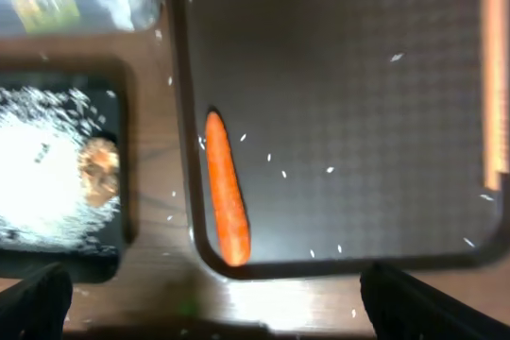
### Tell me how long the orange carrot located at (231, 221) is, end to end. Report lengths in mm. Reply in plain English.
Looks like 149 millimetres.

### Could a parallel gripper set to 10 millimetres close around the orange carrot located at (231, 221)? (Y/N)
N

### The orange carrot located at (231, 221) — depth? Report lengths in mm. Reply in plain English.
It's about 289 millimetres away.

